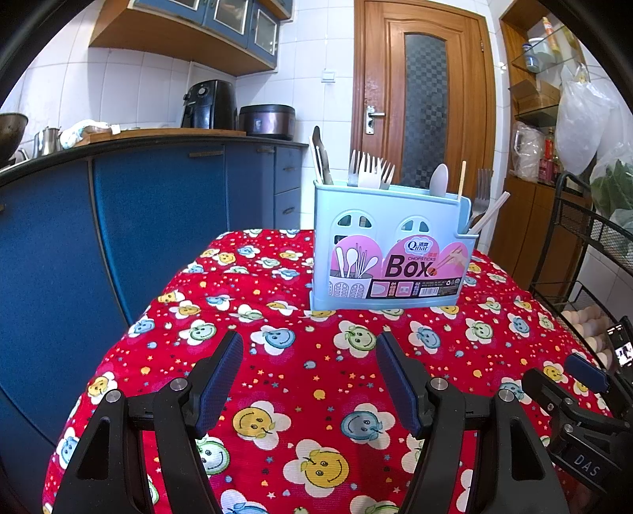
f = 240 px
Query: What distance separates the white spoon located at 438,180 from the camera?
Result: Roughly 21.3 cm.
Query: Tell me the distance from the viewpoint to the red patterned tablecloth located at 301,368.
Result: Roughly 18.6 cm.
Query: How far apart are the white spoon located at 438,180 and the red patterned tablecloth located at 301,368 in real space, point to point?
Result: Roughly 21.6 cm.
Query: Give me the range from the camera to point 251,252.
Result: Roughly 40.6 cm.
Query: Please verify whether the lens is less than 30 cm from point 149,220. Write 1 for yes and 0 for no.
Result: 0
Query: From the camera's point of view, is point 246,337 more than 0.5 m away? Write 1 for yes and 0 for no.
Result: 0
